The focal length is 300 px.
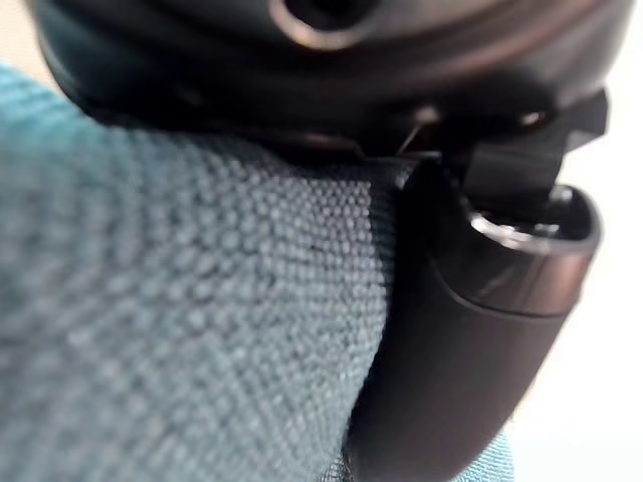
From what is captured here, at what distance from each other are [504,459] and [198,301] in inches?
5.68

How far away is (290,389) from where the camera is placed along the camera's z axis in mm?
57

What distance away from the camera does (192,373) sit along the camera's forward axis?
45mm

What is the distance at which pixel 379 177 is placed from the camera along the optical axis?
6.5cm

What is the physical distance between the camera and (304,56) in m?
0.043

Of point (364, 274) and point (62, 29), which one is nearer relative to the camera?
point (62, 29)

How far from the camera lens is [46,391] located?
0.036 m

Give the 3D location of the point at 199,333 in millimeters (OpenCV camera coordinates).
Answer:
(-21, 12, 45)

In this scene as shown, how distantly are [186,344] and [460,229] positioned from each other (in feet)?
0.159

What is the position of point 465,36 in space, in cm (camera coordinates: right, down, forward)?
(1.8, -3.0, 4.1)

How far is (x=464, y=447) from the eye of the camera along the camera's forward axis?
67 millimetres

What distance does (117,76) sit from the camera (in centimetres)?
4.4

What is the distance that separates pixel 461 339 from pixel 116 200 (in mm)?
61

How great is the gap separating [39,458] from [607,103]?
0.108 m

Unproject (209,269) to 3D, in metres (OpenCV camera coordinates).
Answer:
(-0.019, 0.002, 0.046)

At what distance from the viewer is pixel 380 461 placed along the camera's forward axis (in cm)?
7.2

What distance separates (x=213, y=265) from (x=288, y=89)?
1.17 inches

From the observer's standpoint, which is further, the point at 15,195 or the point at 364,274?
the point at 364,274

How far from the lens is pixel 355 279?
62 millimetres

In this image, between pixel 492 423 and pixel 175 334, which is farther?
pixel 492 423

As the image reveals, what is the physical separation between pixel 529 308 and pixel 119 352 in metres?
0.066
